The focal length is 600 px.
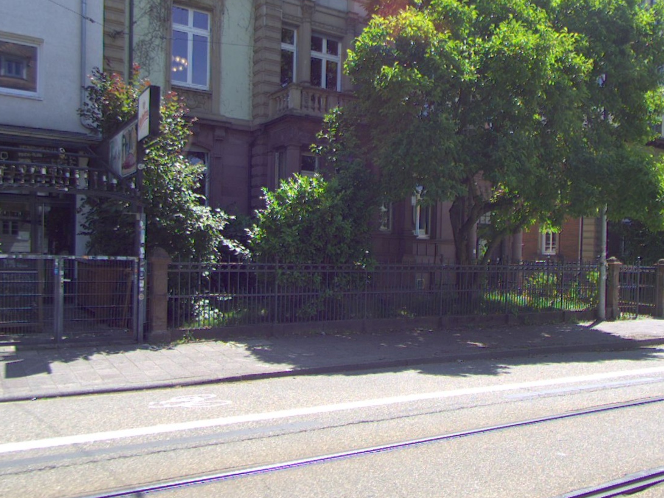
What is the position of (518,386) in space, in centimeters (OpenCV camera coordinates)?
(237, 168, 766)

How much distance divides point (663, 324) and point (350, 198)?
30.0 ft

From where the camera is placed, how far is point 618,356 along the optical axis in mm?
10627

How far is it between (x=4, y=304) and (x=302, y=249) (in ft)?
18.2

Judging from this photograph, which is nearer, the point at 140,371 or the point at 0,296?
the point at 140,371

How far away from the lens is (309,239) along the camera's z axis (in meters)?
11.9

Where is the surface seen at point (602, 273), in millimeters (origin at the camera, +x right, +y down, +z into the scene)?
(7793, 676, 17532)

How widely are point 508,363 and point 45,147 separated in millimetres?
11876

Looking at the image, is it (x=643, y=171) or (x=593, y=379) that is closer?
(x=593, y=379)

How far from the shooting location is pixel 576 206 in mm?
14311

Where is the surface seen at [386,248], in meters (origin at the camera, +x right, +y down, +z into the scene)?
(1.67, -0.02, 18.48)

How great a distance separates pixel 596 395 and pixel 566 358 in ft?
11.8

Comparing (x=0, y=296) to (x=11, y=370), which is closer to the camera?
(x=11, y=370)

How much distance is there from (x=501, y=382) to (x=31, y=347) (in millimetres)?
7036

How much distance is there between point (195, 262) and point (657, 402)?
7.68m

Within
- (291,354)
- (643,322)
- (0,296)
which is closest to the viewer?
(291,354)

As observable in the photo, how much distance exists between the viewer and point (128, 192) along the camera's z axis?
37.8 feet

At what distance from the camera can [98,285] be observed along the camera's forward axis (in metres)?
12.0

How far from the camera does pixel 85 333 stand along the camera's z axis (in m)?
10.5

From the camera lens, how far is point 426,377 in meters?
8.31

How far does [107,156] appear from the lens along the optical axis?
12402 millimetres

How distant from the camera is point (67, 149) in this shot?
14.9 m

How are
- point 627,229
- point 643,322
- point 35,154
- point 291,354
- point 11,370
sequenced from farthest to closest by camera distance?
point 627,229, point 643,322, point 35,154, point 291,354, point 11,370
